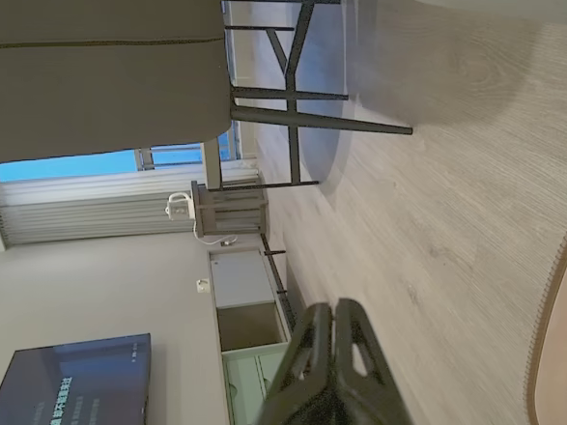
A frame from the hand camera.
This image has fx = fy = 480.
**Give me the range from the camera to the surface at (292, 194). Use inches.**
105.3 inches.

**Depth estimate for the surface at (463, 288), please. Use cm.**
90.7 centimetres.

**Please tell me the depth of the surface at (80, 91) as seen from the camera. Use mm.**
898 millimetres.

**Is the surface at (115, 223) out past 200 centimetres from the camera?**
Yep.

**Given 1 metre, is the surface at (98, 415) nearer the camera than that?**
Nope.

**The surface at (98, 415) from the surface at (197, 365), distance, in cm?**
55.9 centimetres.

